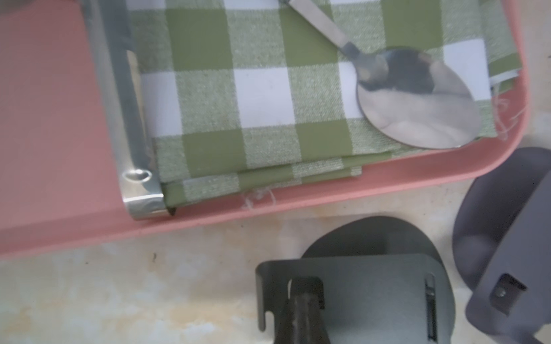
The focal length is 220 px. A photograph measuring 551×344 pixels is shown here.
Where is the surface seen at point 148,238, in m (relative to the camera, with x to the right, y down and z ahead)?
(-0.063, 0.032, 0.118)

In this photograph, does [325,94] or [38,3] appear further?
[38,3]

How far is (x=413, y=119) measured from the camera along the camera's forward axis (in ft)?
0.306

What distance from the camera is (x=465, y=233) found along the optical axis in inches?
4.06

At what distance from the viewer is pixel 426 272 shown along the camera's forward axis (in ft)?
0.296

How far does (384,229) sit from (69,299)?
0.163 m

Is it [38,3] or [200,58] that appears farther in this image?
[38,3]

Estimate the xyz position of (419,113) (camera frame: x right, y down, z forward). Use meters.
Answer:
(0.063, -0.024, 0.093)

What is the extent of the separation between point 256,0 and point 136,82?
0.198 ft

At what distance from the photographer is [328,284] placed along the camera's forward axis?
0.094 metres

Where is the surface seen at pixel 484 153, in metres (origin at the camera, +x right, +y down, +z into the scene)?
(0.100, -0.009, 0.099)

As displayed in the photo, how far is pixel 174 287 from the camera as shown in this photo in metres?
0.116

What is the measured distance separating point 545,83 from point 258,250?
17.0 centimetres

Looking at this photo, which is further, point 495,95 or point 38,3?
point 38,3

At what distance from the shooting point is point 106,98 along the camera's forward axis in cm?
9.3

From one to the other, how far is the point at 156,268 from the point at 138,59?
9.1 cm

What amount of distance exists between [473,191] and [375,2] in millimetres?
98

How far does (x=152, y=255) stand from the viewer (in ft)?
0.386

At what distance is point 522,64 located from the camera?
0.303 feet

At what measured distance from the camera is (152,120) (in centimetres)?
9.7
